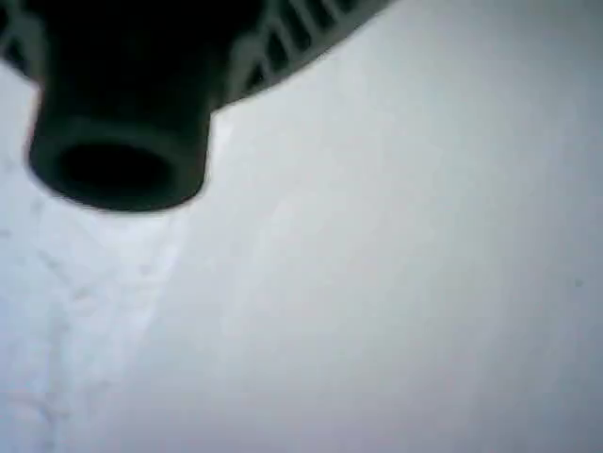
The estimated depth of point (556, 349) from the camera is 10 in.
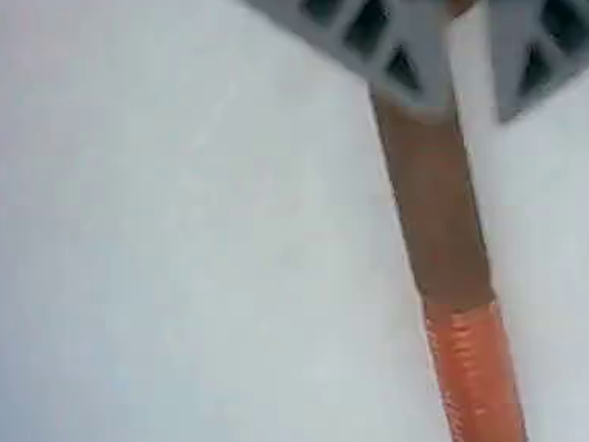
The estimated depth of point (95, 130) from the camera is 8 in.
